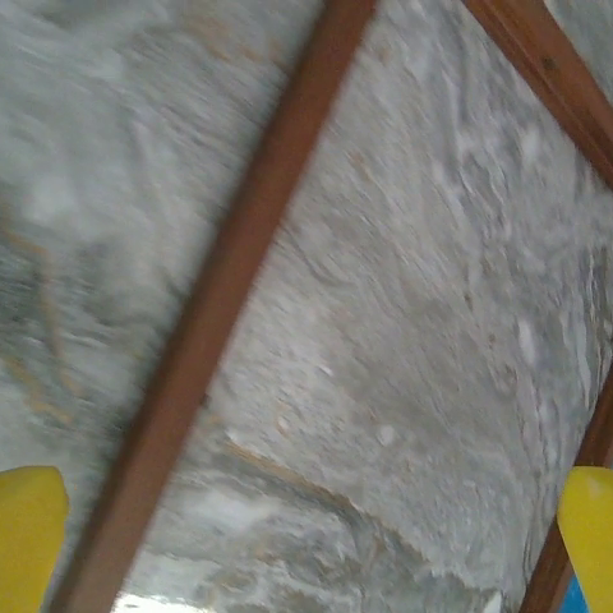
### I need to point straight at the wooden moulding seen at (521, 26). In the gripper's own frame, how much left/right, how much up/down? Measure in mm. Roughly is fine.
100 to the right, 91 up

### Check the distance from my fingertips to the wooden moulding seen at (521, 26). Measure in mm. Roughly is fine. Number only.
246

